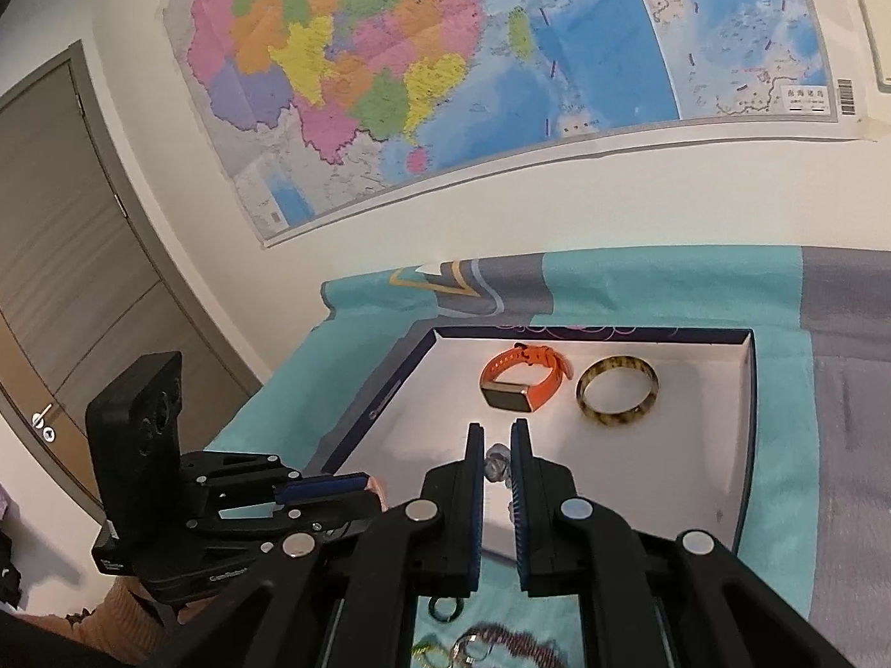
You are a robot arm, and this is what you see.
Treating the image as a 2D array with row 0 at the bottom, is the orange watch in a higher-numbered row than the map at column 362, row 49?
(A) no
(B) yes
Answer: (A)
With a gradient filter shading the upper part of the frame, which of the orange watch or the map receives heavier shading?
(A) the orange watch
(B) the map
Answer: (B)
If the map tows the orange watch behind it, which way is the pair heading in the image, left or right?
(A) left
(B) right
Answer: (A)
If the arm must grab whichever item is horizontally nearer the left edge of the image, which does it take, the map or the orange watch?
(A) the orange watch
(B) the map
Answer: (B)
